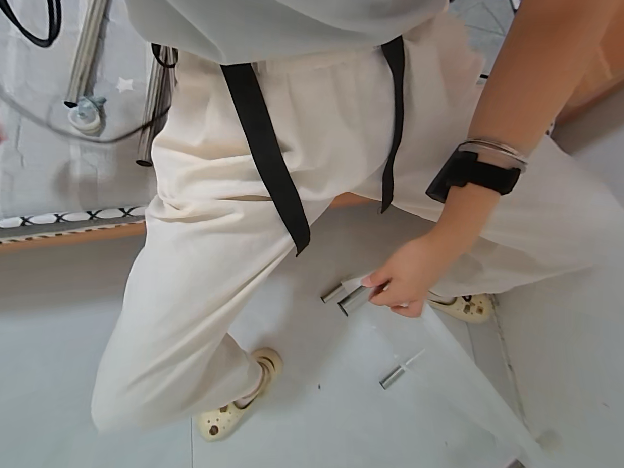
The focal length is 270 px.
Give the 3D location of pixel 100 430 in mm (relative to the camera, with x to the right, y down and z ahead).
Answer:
(-823, 765, 1042)

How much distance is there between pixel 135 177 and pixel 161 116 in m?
0.105

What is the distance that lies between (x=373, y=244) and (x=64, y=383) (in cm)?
127.7

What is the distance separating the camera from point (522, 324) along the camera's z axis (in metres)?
0.696

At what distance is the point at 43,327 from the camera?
1023 mm

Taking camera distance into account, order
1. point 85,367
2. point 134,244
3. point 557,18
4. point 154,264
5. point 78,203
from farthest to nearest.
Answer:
point 134,244 > point 85,367 > point 78,203 > point 154,264 > point 557,18

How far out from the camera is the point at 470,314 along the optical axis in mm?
716

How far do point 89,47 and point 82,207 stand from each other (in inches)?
10.80

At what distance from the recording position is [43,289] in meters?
1.042

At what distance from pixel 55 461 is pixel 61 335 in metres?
0.425

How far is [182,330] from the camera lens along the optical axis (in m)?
0.312

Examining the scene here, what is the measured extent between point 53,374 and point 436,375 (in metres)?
1.343

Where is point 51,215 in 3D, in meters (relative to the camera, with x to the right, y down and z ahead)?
(-0.388, -0.028, 0.399)

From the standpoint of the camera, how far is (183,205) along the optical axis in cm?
30.5

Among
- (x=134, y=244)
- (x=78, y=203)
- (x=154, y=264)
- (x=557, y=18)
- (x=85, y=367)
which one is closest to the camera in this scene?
(x=557, y=18)

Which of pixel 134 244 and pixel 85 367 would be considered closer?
pixel 85 367

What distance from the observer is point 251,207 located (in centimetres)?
31.0

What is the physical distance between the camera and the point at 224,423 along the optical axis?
0.653 m

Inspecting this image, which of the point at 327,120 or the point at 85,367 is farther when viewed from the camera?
the point at 85,367

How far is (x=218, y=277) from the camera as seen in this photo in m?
0.325

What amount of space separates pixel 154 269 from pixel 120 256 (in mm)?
1210

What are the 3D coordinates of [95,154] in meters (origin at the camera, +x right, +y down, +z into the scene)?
(-0.336, -0.124, 0.415)
